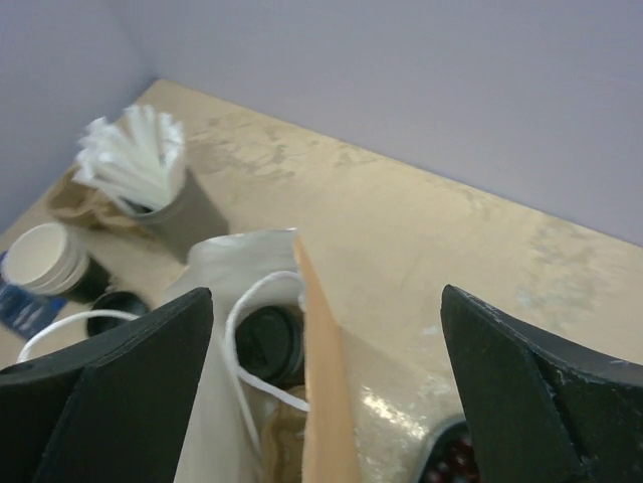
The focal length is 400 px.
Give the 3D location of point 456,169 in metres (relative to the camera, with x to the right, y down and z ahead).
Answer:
(0.204, -0.125, 0.633)

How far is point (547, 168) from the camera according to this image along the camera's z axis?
0.54 metres

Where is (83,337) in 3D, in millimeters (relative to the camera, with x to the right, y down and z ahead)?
(-389, 142, 619)

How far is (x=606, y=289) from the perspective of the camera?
0.54 metres

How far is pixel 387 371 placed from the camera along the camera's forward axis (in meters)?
0.53

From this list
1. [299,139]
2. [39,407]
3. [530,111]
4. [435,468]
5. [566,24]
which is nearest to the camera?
[39,407]

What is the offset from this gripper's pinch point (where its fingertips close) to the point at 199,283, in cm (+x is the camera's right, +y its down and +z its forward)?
(-11.6, 1.4, 20.6)

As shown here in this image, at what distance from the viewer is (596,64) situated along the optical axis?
0.40 metres

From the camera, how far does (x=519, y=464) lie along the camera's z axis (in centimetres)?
8.8

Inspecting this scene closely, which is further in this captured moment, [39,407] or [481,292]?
[481,292]

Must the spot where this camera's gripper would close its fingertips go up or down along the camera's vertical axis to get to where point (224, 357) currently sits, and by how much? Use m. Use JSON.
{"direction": "down", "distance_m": 0.087}

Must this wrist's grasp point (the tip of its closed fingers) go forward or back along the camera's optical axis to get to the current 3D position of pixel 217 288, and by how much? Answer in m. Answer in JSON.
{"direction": "forward", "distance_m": 0.228}

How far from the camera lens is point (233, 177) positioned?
728mm

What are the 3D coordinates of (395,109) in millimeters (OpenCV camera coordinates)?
(100, -209, 597)

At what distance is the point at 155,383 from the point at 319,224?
55.8cm

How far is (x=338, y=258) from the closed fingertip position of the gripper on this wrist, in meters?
0.47

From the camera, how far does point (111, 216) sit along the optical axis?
2.091 feet

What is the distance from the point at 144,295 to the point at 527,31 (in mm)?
636

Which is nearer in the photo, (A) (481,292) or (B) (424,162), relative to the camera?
(A) (481,292)

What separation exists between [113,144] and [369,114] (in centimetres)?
37.7

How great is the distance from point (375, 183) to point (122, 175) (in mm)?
385

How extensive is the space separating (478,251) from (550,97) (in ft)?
0.75

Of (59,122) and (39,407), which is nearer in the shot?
(39,407)

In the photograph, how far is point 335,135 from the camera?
72.9 cm

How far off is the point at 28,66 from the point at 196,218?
1.542 feet

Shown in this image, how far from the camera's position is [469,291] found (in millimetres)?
564

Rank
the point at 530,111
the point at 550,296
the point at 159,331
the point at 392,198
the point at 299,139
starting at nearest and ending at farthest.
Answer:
the point at 159,331, the point at 530,111, the point at 550,296, the point at 392,198, the point at 299,139
